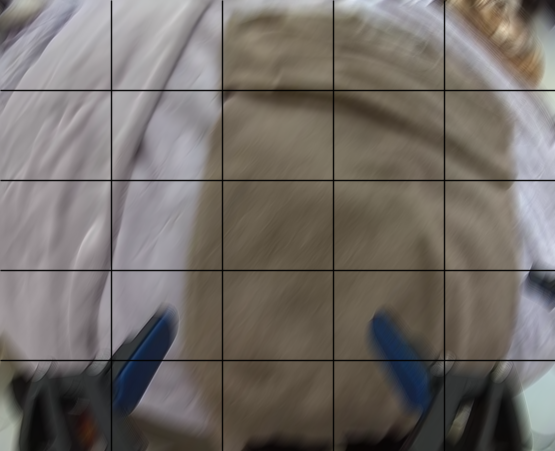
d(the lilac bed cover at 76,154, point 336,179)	29.2 centimeters
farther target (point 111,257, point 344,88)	Point 344,88
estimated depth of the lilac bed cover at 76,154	20.0 centimeters
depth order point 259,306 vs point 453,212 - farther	Point 453,212
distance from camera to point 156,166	20.9 centimeters
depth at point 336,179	20.2 centimeters
